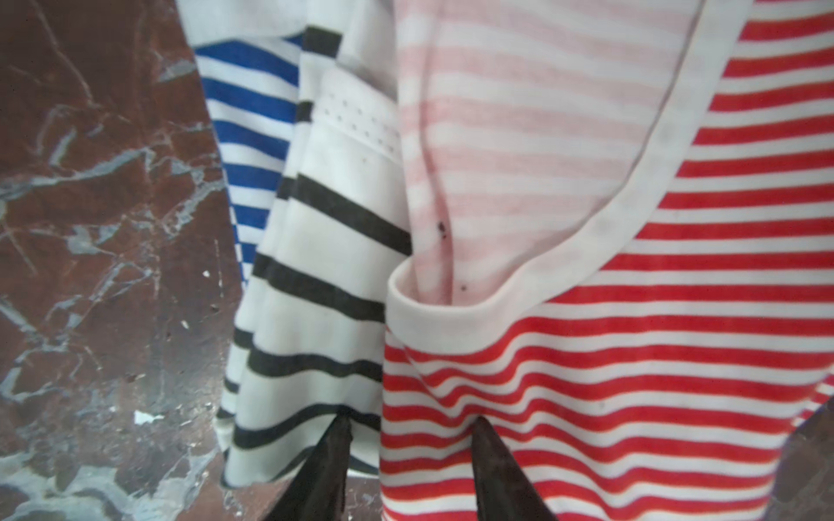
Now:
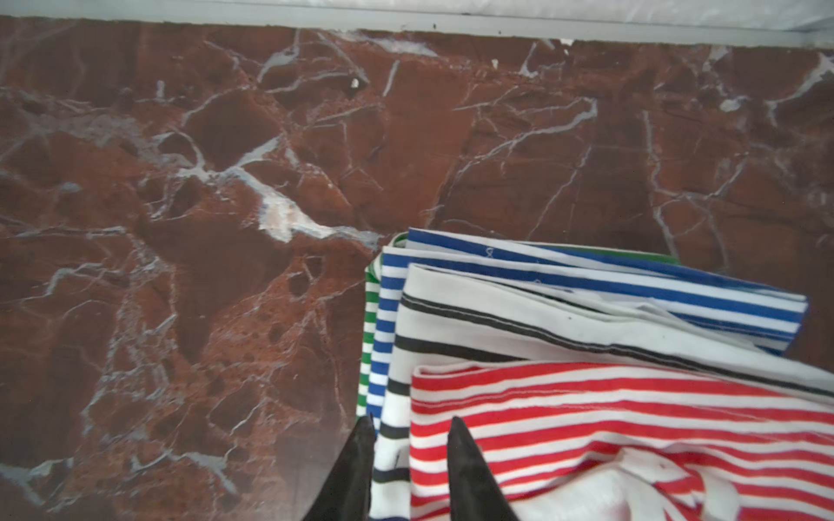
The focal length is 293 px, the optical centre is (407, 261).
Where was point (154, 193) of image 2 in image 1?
out of view
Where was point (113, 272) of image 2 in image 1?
out of view
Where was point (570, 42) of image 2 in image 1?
out of view
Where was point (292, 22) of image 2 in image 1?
out of view
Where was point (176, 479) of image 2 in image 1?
out of view
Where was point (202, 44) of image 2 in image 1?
out of view
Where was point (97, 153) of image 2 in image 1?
out of view
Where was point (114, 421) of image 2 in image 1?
out of view
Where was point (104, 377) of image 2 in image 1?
out of view
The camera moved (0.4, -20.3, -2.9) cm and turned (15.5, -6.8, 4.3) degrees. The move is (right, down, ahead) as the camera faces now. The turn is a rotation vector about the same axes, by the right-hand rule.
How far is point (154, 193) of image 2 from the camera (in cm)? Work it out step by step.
Same point in image 1: out of view, so can't triangulate
Depth by eye ≈ 15.2 cm
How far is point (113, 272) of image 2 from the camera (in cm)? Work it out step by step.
Same point in image 1: out of view, so can't triangulate
Depth by eye ≈ 14.8 cm
